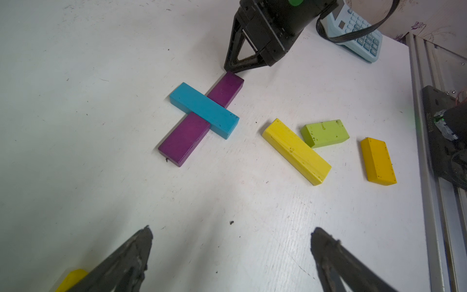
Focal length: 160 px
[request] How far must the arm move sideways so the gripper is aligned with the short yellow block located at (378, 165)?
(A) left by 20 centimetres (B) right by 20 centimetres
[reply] B
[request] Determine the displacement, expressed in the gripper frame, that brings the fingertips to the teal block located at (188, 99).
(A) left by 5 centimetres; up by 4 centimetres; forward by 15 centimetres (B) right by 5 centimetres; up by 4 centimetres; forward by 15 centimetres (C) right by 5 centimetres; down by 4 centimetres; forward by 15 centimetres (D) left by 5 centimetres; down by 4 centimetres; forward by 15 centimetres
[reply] A
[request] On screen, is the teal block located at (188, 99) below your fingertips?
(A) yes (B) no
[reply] B
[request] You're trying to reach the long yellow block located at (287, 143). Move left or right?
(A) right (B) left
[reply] A
